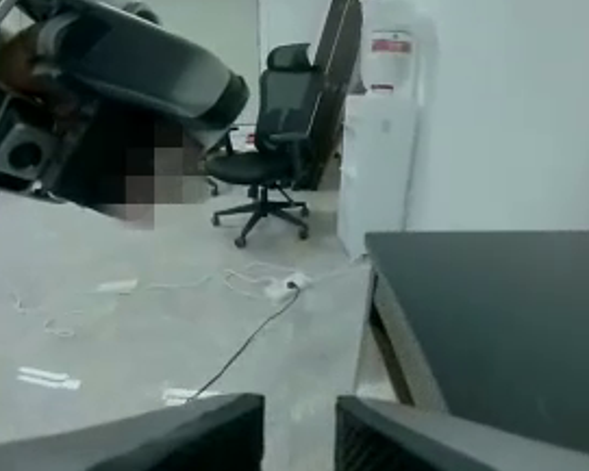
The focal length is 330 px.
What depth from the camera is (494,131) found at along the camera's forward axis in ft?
2.811

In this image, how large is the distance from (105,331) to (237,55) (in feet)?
10.827

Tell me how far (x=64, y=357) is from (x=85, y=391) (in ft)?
0.719

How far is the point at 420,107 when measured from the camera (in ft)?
4.552

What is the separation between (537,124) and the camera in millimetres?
666

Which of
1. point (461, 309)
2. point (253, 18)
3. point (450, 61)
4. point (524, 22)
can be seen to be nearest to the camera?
point (461, 309)

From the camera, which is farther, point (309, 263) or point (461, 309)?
point (309, 263)

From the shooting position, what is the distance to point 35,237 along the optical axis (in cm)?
188.0

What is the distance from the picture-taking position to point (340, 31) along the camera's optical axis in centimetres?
212.0

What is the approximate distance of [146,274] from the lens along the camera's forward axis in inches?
60.19

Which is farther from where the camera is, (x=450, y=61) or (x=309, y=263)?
(x=309, y=263)

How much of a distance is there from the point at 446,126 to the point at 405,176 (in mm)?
378

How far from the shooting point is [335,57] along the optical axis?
219.7 centimetres

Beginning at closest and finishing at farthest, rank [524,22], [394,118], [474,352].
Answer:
[474,352]
[524,22]
[394,118]

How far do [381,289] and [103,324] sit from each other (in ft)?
4.249

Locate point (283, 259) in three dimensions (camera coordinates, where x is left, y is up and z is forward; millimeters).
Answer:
(55, -122, 1659)

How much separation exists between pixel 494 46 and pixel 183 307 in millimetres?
1458

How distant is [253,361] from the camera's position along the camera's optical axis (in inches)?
41.98

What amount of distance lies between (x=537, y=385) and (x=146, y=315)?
135.8cm

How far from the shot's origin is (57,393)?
881mm

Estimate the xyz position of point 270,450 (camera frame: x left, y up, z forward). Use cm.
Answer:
(6.5, -57.6, 78.5)

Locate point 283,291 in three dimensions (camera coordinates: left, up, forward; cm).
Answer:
(4.7, -24.6, 141.2)

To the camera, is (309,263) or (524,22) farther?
(309,263)
